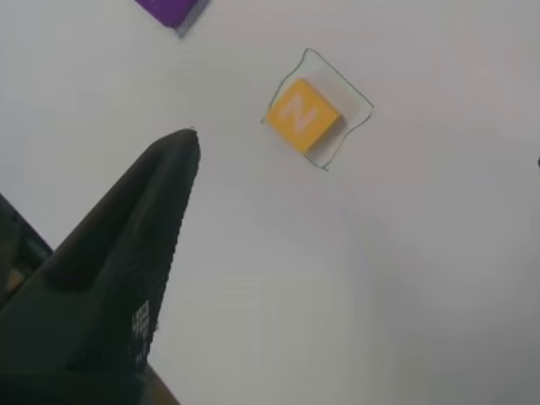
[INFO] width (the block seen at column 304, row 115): 3 centimetres
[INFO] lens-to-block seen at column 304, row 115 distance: 26 centimetres
